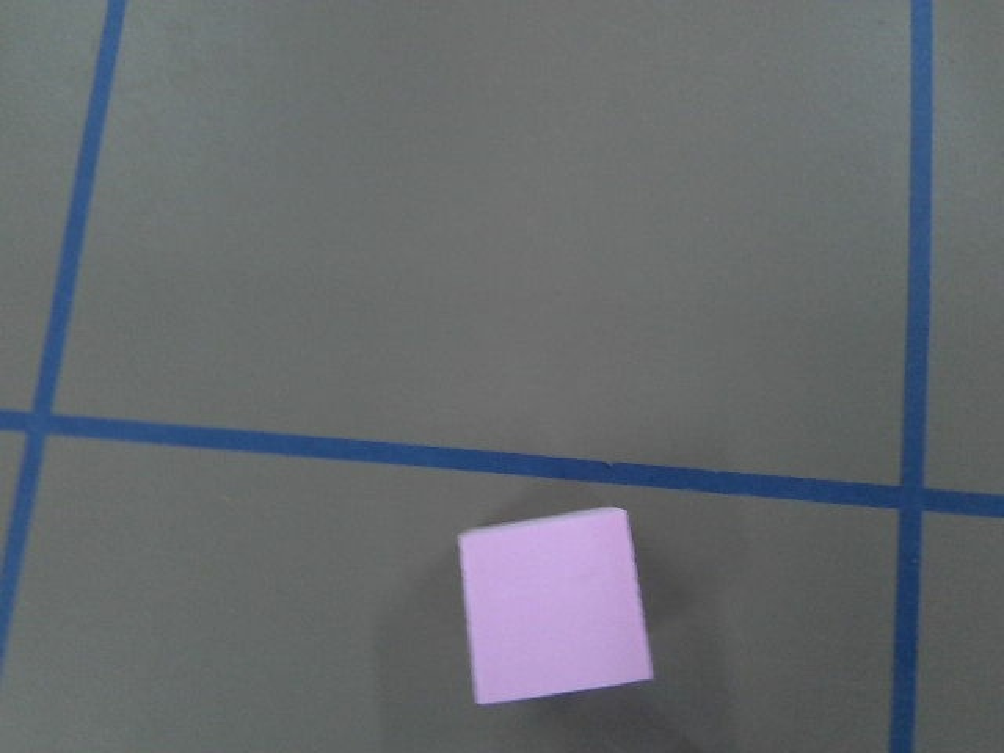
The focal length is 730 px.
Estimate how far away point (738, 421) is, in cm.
32.8
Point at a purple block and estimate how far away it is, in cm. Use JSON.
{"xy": [556, 618], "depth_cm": 26.3}
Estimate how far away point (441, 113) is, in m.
0.352
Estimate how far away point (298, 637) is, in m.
0.326
